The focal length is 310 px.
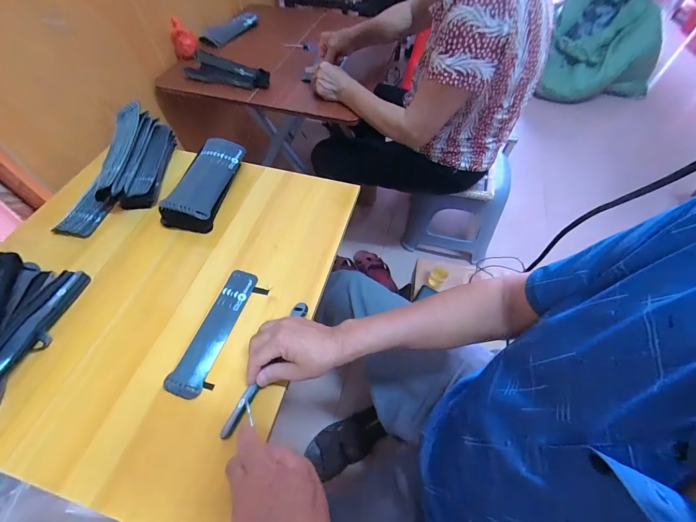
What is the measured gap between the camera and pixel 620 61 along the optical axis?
163.6 cm

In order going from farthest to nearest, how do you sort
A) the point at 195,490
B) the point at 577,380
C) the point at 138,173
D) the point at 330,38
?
1. the point at 330,38
2. the point at 138,173
3. the point at 195,490
4. the point at 577,380

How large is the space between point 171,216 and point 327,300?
33.3cm

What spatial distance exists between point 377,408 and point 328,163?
65.3 centimetres

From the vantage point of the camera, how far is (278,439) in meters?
0.797

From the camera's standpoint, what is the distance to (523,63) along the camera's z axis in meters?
0.580

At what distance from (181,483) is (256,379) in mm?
142

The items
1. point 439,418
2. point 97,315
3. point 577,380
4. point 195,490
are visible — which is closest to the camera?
point 577,380

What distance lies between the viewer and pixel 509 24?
0.521 meters

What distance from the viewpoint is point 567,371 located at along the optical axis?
0.257m

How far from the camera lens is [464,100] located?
61.9 centimetres

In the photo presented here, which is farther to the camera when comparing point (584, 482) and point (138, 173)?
point (138, 173)

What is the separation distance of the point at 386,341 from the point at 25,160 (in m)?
0.795

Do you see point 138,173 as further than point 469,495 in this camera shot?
Yes

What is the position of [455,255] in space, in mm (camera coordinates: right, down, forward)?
(389, -20, 1129)

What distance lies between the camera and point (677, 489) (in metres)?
0.156

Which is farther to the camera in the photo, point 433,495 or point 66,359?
point 66,359

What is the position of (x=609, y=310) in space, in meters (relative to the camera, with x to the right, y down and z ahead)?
(0.207, 0.039, 0.246)

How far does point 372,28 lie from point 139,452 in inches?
38.08

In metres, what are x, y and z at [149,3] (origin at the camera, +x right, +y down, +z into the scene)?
(-0.477, -0.617, 0.748)

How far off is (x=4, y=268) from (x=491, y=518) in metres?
0.695

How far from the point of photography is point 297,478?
12.61 inches

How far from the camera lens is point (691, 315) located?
19.2 centimetres
